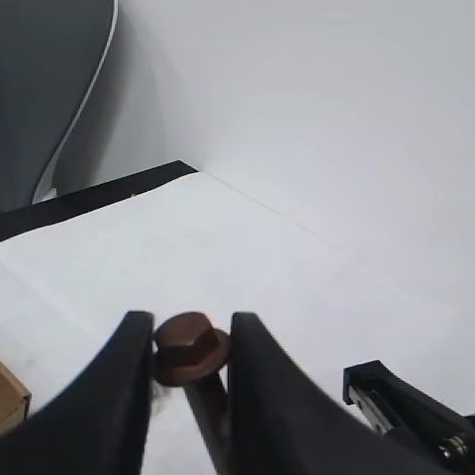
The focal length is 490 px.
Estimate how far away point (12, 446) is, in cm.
6.4
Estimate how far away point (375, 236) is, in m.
0.66
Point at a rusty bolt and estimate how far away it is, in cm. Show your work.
Location: (192, 348)
Edges: (157, 349), (228, 349)
Apparent span = 228 − 157 = 71 px
Physical span ≈ 1.6 cm
Depth = focal length × physical span ÷ apparent span = 490 × 1.6 ÷ 71 = 11.0 cm
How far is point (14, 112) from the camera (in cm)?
87.3
